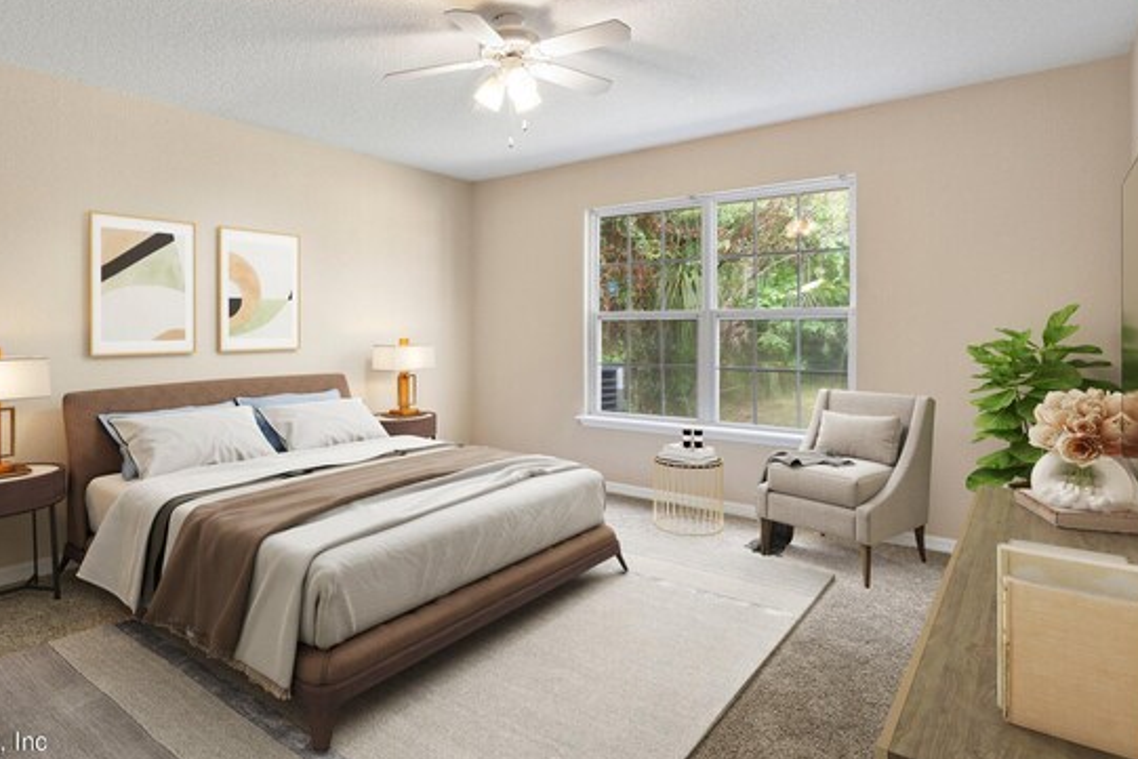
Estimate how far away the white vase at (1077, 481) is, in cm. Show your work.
Edges: (1029, 479), (1136, 489)
Actual size ≈ 29.5 cm
Size in the image = sqrt((1136 - 1029)^2 + (489 - 479)^2) = 107 px
Focal length ≈ 650 px
Depth = focal length * actual size / size in the image = 650 * 29.5 / 107 = 179.2 cm
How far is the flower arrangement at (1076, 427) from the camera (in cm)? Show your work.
Edges: (1029, 427), (1124, 427)
Actual size ≈ 25.9 cm
Size in the image = 1124 - 1029 = 95 px
Depth = focal length * actual size / size in the image = 650 * 25.9 / 95 = 177.2 cm
